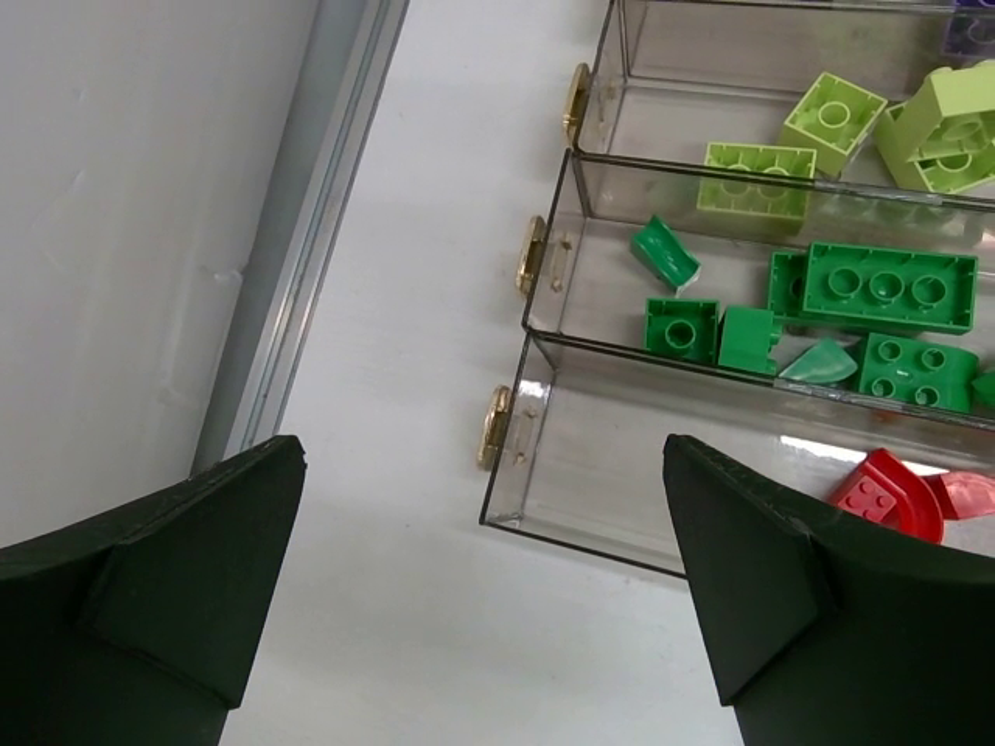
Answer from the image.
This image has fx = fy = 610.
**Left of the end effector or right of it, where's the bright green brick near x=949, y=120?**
right

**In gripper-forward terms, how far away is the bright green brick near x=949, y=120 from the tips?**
5.8 inches

